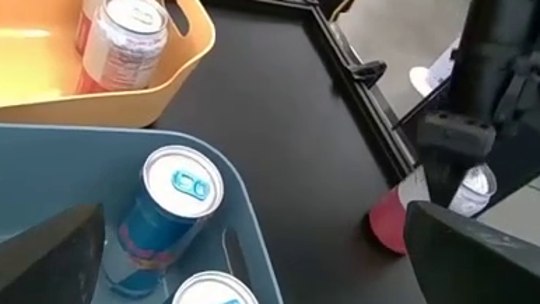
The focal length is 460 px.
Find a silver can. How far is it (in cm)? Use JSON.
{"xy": [128, 31], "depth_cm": 37.0}
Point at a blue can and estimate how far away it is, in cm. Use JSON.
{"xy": [181, 189], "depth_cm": 27.8}
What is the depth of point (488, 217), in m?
2.00
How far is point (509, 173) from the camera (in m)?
1.51
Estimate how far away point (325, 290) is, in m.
0.44
